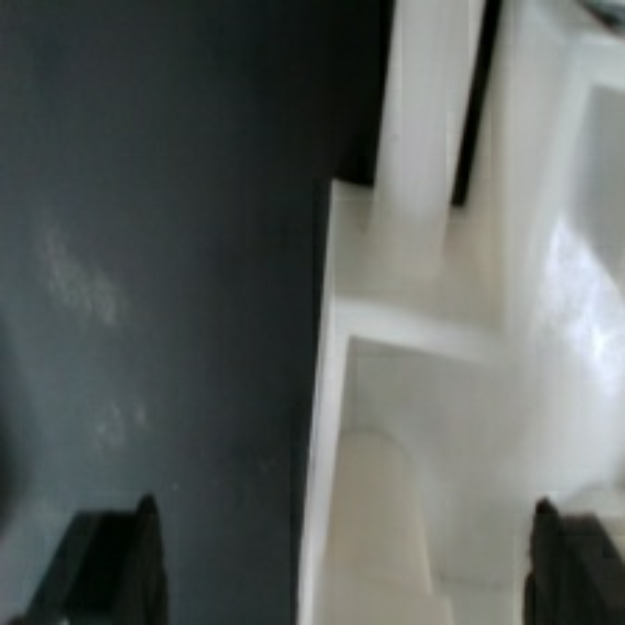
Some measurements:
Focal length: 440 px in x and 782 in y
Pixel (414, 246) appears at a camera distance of 3.3 inches.
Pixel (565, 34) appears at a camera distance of 2.6 inches.
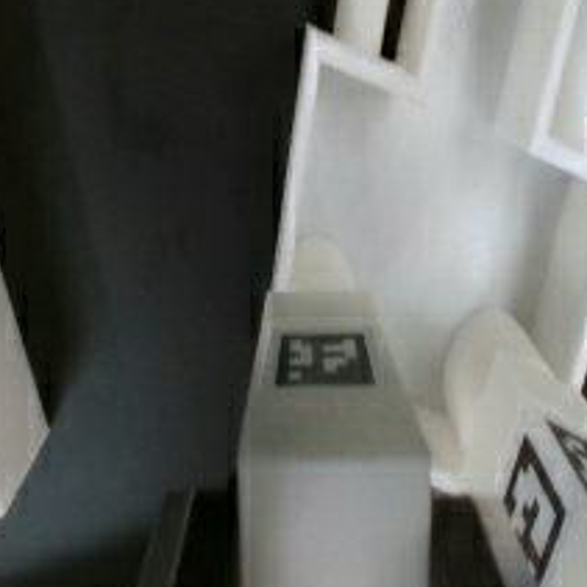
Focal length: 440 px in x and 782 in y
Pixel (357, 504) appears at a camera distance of 2.6 inches.
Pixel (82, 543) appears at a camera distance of 7.3 inches.
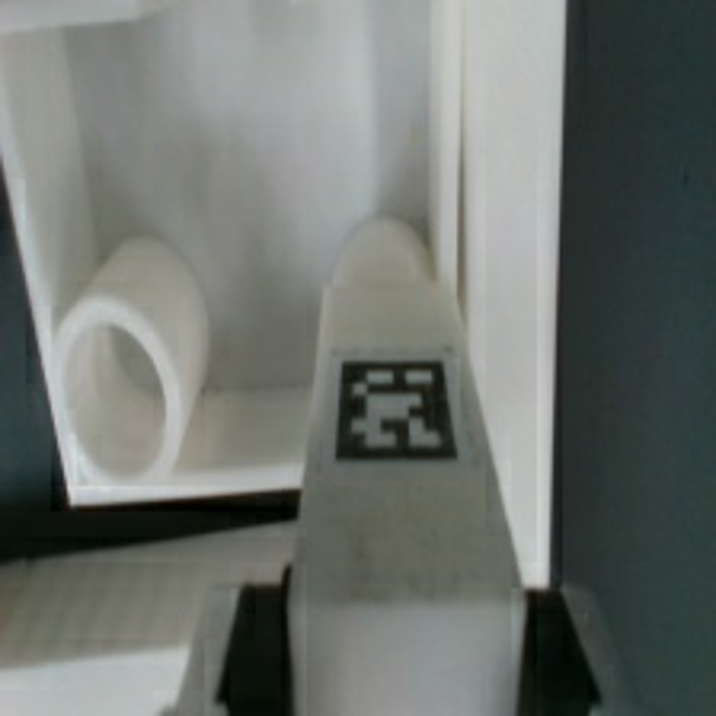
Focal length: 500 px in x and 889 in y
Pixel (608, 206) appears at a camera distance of 5.5 inches.
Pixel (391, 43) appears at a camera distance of 5.1 inches.
